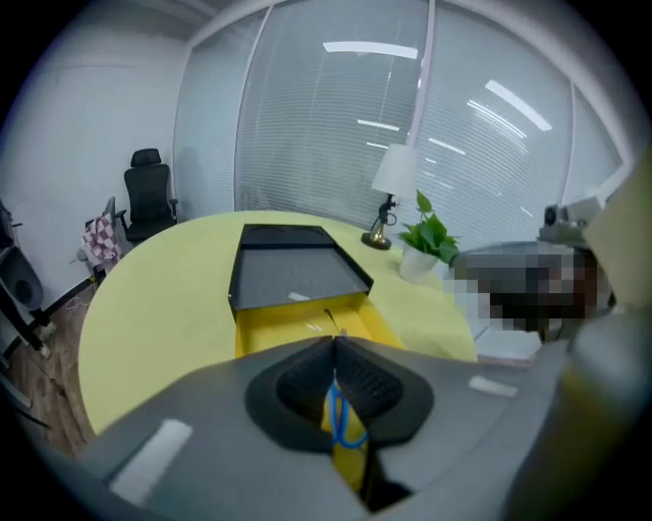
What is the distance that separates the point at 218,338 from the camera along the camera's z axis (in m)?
0.174

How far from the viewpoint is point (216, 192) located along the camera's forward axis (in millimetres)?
1031

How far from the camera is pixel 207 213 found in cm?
115.8

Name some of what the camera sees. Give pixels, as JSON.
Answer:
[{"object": "scissors", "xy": [347, 431]}]

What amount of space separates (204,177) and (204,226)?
988 mm

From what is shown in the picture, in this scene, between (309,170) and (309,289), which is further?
(309,170)

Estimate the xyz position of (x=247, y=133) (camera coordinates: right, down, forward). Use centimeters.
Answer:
(-53.1, -82.8, 76.9)

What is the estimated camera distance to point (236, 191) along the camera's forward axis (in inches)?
38.62

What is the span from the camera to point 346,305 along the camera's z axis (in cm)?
26.6

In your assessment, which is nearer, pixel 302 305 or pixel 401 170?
pixel 302 305

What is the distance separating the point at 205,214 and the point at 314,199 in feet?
3.622

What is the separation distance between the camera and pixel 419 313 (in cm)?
29.5

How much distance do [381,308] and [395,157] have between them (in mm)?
476

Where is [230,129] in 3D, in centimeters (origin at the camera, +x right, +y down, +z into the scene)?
(-67.9, -91.1, 77.1)

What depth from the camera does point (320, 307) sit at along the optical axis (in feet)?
0.766

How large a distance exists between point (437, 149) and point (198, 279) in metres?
1.017

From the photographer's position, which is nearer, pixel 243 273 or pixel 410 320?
pixel 243 273

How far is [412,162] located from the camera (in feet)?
1.389
